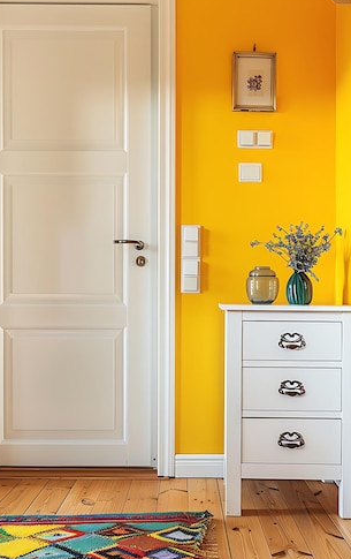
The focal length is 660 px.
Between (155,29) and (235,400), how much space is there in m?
1.69

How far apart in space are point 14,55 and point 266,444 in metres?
2.00

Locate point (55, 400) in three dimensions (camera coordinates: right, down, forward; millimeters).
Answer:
(-535, 541, 2966)

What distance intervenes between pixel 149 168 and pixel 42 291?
2.38 ft

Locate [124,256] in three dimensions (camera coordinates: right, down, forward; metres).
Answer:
(-0.23, -0.10, 2.97)

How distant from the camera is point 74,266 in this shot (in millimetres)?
2972

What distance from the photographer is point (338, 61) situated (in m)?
2.83

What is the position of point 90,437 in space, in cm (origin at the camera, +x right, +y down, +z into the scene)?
(-38, 71, 297)

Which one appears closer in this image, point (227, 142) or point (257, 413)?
point (257, 413)

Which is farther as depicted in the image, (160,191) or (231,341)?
(160,191)

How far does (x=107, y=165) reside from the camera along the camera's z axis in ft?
9.75

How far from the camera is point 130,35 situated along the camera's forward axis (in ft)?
9.74

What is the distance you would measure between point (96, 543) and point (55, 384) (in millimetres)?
1013

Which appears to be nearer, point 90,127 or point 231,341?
point 231,341

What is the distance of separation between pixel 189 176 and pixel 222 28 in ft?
2.17

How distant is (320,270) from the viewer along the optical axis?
2885 millimetres

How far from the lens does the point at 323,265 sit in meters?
2.88

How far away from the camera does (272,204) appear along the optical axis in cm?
287

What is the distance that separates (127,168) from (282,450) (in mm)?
1390

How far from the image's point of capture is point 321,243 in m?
2.80

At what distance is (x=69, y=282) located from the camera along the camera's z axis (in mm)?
2973
